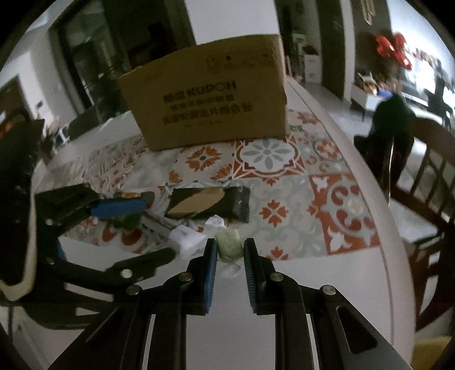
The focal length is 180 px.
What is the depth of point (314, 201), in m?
0.165
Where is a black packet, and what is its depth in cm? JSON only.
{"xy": [188, 202], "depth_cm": 18.0}
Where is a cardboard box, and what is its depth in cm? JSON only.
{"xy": [221, 90], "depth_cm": 19.1}
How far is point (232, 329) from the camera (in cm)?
10.6
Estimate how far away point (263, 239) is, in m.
0.150
